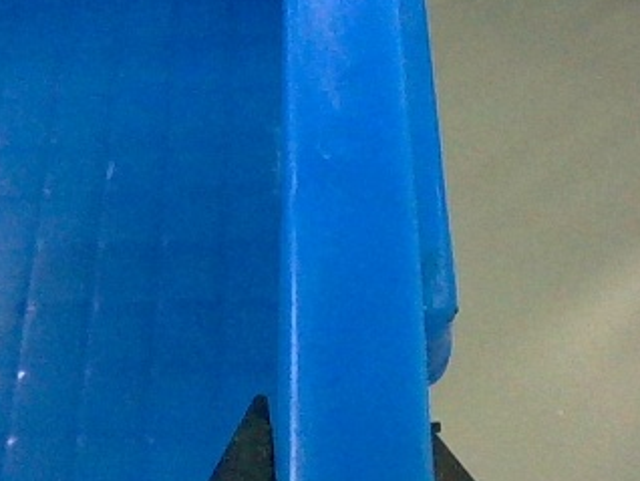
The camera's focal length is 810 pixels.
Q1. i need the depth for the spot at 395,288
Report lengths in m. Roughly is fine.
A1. about 0.09 meters

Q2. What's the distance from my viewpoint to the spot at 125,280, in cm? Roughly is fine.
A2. about 25 centimeters

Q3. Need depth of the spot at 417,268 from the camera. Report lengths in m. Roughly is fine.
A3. about 0.09 meters

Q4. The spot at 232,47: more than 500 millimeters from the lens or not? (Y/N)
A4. N

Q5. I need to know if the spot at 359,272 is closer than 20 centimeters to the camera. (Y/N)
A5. Y

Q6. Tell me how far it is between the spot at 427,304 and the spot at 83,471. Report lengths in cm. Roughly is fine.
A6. about 16 centimeters

